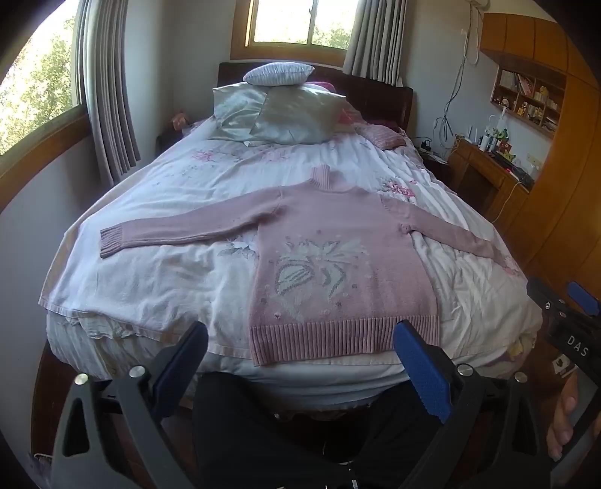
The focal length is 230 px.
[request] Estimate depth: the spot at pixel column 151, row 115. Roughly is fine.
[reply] Looks like 1.40 m.
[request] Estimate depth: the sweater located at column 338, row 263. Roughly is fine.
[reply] Looks like 0.54 m.
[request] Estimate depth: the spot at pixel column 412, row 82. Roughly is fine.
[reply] Looks like 1.61 m.
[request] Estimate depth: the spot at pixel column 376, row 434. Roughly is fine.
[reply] Looks like 0.37 m.
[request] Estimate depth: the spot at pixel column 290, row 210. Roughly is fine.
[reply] Looks like 0.67 m.
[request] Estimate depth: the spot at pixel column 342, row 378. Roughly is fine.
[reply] Looks like 0.43 m.
